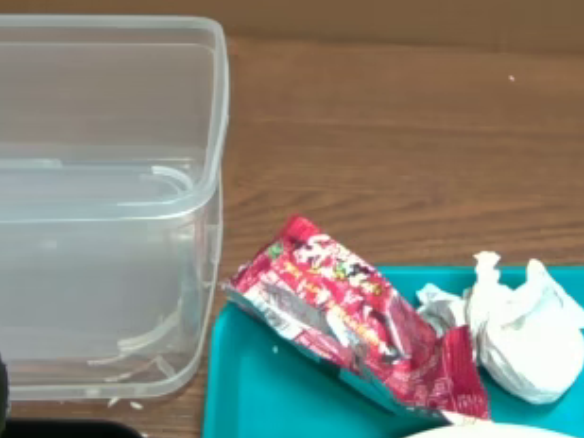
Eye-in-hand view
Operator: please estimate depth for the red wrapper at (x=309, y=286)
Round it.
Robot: It's roughly 30 centimeters from the lens.
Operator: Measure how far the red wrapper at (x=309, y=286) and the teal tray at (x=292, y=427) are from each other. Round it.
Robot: Around 6 centimeters, point to point.
